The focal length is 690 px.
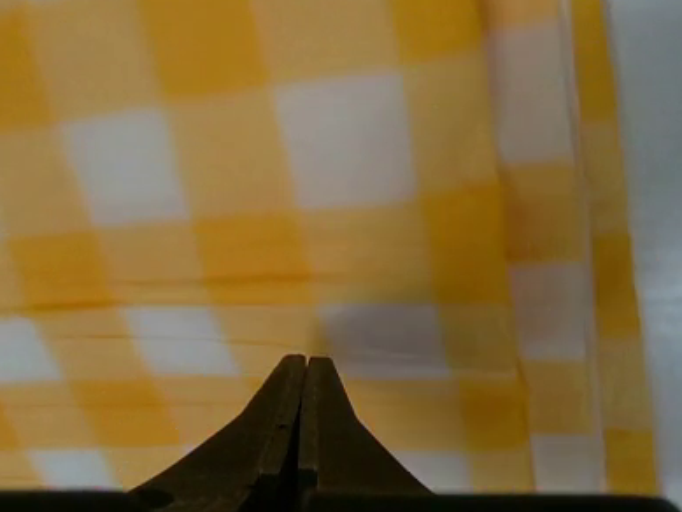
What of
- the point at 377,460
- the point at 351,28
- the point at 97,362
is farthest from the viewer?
the point at 97,362

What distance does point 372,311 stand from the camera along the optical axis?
0.536 feet

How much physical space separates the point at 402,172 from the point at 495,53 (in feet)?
0.099

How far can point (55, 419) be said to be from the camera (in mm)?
199

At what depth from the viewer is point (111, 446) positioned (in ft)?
0.653

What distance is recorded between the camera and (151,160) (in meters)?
0.159

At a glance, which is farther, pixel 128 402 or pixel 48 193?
pixel 128 402

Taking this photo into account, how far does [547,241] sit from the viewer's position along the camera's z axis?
0.149 meters

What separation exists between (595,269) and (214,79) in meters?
0.092

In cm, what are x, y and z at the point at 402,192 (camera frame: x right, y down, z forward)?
(1.3, -1.4, 15.0)

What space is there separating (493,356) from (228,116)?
8.2 centimetres

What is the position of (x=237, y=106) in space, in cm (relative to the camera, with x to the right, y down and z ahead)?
(-2.2, -3.2, 14.9)

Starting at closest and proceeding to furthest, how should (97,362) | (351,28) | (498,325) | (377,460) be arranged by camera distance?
1. (377,460)
2. (351,28)
3. (498,325)
4. (97,362)

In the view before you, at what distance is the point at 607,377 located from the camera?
0.529 feet

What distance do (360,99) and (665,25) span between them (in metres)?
0.060

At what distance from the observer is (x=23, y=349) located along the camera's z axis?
0.625 ft

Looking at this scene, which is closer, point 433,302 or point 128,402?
point 433,302

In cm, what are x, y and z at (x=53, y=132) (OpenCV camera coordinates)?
(-6.7, -2.9, 16.1)

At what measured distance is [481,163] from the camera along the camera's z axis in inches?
5.69

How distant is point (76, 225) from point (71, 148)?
0.065 ft

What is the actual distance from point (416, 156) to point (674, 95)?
51 mm

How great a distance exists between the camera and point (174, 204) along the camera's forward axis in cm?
16.2

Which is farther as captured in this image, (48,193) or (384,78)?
(48,193)
